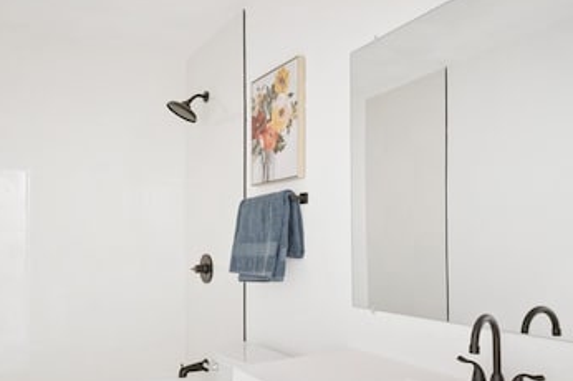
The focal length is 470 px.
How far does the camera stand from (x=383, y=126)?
1643 millimetres

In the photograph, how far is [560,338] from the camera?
107cm

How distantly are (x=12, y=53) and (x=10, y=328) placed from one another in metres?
1.53

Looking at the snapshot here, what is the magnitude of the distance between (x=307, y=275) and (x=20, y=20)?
212 cm

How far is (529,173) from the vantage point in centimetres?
119

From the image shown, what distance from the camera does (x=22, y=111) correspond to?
270 cm

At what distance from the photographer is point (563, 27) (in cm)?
118

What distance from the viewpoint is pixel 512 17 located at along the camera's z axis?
4.24 feet

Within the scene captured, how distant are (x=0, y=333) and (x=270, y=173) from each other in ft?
5.81

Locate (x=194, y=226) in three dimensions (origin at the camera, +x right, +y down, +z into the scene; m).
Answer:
(-0.59, 0.24, 2.98)

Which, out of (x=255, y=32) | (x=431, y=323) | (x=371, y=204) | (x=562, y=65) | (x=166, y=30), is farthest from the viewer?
(x=166, y=30)

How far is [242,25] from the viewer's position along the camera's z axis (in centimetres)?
256

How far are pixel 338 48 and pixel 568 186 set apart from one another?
3.33ft

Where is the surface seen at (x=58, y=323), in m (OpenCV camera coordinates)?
(-1.33, 0.79, 2.64)

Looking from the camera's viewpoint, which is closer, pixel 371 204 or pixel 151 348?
pixel 371 204

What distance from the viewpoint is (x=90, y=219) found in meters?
2.82

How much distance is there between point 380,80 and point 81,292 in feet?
6.97

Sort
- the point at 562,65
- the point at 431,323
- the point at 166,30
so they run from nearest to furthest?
the point at 562,65 < the point at 431,323 < the point at 166,30

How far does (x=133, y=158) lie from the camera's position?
300cm

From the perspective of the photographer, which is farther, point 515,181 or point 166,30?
point 166,30

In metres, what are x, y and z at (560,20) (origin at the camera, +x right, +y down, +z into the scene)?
(0.65, -0.39, 1.18)

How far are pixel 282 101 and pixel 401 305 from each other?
1056 mm
